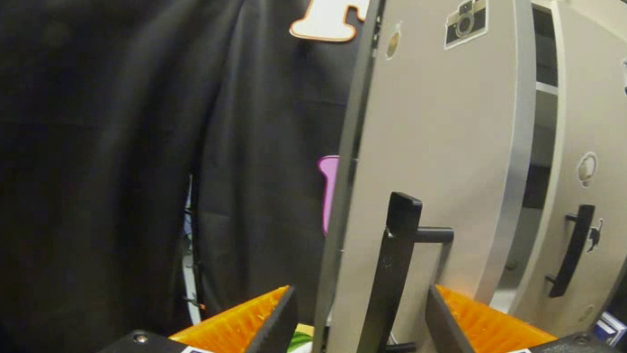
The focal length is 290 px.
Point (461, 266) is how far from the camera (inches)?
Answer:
4.4
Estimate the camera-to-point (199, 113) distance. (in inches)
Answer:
26.8
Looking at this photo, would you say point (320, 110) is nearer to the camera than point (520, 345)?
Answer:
no
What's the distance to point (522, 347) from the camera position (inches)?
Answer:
2.4
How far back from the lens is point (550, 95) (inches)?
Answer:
12.6
